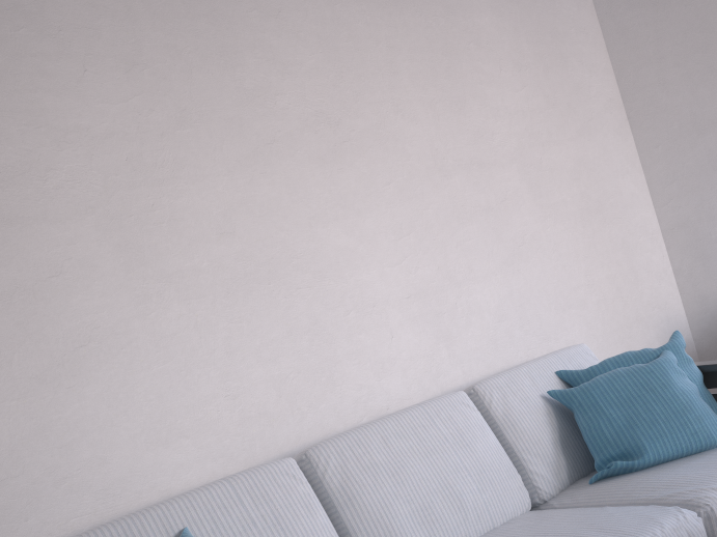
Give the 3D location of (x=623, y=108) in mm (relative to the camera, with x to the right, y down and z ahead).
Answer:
(1178, -714, 4111)

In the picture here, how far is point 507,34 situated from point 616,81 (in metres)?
0.76

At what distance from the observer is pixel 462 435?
2.56 m

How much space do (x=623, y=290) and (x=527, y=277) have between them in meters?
0.63

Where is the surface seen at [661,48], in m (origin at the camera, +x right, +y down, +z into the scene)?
(1.35, -0.99, 4.13)

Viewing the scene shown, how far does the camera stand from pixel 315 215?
2719 mm

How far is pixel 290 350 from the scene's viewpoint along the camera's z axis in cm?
254

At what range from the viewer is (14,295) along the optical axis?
205 centimetres

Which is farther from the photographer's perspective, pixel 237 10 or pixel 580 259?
pixel 580 259

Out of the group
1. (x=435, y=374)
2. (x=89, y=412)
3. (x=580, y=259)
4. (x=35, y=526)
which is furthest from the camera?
(x=580, y=259)

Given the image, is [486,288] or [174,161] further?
[486,288]

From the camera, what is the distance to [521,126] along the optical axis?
11.6 ft

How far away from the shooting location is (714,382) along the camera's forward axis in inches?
116

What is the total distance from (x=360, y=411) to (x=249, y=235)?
603mm

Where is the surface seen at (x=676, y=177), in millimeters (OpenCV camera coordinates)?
(1407, -403, 4099)

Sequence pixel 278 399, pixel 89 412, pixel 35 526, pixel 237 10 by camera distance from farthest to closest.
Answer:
pixel 237 10 > pixel 278 399 > pixel 89 412 > pixel 35 526

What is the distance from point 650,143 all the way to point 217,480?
9.13 ft

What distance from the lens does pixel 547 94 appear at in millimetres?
3718

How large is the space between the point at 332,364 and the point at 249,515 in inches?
26.0

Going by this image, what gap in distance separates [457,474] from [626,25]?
8.30 feet

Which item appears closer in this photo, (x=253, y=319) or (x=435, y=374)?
(x=253, y=319)

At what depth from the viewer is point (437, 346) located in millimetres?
2944

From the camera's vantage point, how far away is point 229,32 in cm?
265
